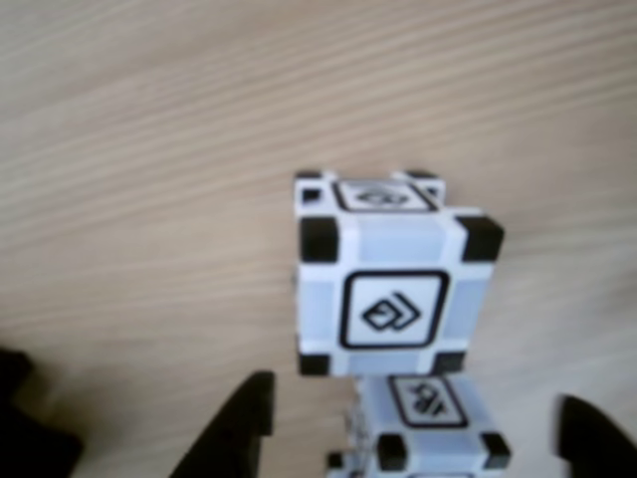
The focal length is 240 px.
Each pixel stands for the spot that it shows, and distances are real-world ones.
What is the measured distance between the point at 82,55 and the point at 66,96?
0.056 ft

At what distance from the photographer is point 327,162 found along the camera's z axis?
0.362ft

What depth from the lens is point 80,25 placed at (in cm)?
8.7

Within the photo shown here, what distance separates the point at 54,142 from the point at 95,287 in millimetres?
69

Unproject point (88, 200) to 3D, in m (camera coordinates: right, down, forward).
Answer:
(-0.100, -0.017, 0.109)

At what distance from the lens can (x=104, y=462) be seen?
17.1cm

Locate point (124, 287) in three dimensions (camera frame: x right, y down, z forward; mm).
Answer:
(-95, 25, 125)

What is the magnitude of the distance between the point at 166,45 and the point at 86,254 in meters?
0.100

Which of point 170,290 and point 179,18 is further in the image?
point 170,290

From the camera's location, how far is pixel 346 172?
0.369 feet

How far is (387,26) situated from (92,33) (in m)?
0.112

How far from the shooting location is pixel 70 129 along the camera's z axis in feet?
0.324

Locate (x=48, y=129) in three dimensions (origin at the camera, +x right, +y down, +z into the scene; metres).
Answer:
(-0.108, -0.045, 0.098)

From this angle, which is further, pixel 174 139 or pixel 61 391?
pixel 61 391

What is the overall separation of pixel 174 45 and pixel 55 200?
85mm

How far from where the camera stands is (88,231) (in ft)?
0.372

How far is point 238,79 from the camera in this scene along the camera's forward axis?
0.097 meters

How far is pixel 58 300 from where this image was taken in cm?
12.4

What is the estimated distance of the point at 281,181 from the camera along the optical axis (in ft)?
0.368

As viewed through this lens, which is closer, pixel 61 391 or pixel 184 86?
pixel 184 86

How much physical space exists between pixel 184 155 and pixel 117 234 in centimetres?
5.0
